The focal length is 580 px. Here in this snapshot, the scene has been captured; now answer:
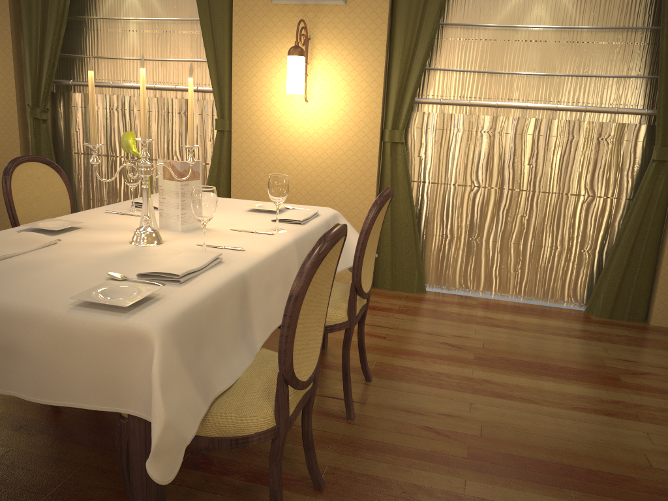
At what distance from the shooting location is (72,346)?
139cm

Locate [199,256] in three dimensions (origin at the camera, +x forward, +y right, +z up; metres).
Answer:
(1.83, -0.43, -0.02)

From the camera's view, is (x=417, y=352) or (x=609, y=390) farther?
(x=417, y=352)

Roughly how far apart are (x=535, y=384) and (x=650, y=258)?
4.82 feet

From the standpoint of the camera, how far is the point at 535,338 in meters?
3.40

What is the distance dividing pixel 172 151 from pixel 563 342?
3127 mm

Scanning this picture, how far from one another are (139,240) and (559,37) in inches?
119

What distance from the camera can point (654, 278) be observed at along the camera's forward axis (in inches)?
148

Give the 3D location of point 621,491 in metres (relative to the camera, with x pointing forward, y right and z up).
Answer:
(2.04, 1.01, -0.85)

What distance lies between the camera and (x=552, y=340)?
3.38m

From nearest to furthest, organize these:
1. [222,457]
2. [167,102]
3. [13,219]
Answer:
[222,457] → [13,219] → [167,102]

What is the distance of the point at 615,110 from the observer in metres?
3.66

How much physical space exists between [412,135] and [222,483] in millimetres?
2764

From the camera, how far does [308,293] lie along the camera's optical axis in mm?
1479

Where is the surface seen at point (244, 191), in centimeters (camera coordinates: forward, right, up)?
(424, -65, 43)

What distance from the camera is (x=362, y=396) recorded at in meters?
2.61

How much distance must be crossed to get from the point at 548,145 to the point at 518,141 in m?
0.20

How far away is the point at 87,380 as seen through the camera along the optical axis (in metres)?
1.40

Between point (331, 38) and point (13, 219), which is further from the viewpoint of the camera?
point (331, 38)

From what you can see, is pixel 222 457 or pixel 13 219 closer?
pixel 222 457

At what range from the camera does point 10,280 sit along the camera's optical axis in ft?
5.21

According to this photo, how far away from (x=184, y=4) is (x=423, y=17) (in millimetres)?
1812

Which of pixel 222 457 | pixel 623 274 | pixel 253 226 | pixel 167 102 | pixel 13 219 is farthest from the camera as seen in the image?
pixel 167 102
